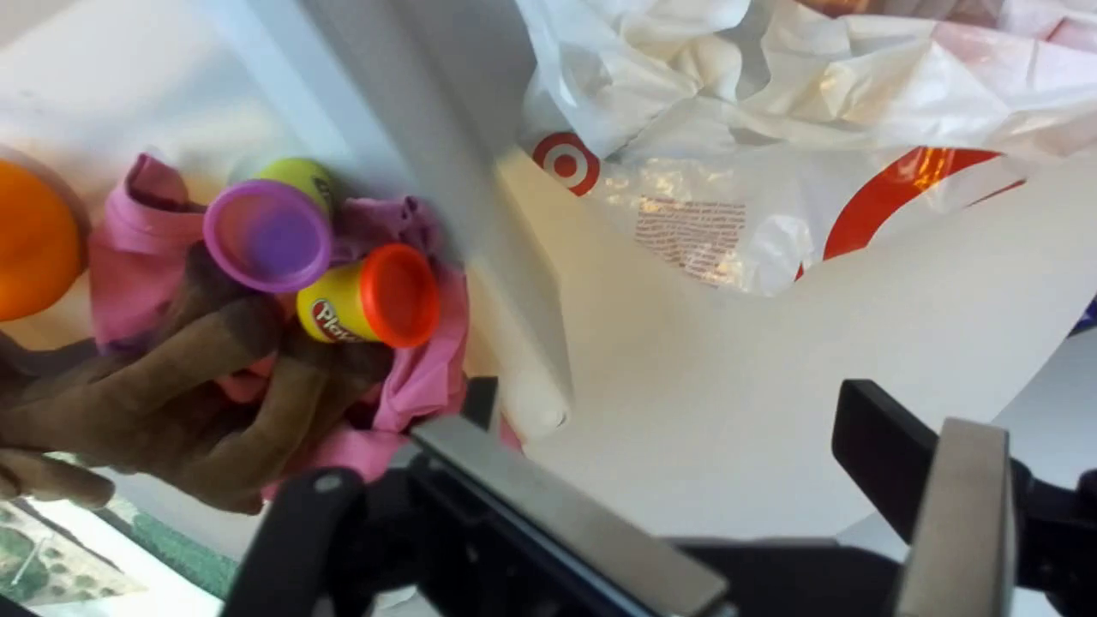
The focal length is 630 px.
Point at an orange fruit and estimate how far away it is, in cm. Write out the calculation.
Pixel: (34, 244)
Opposite edges: (44, 177), (44, 309)
Span in pixels = 309 − 177 = 132 px
True span ≈ 6.2 cm
Distance = focal length × true span / span in pixels = 630 × 6.2 / 132 = 29.6 cm
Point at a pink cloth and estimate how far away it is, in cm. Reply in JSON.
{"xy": [428, 378], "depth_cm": 33.9}
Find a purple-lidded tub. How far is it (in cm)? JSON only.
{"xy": [283, 224], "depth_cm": 26.8}
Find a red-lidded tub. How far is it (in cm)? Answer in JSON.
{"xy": [368, 295], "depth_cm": 28.5}
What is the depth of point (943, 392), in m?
0.665
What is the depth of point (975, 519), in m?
0.092
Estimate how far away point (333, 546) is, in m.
0.088
